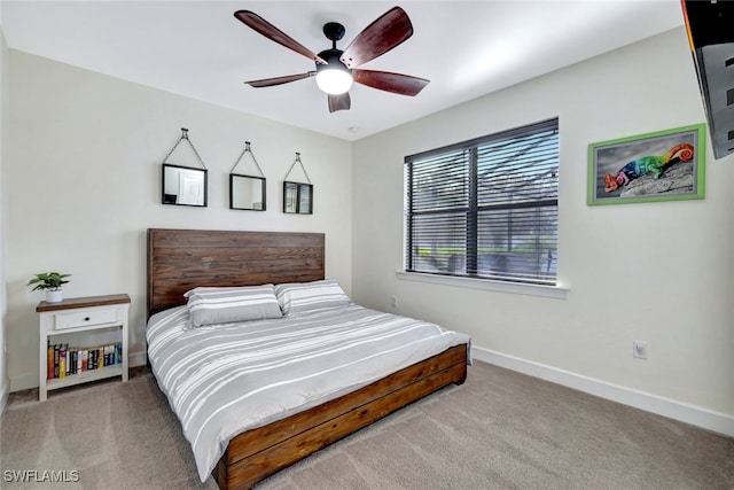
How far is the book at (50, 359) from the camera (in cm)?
247.9
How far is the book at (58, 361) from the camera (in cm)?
250.0
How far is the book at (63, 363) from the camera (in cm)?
252.0
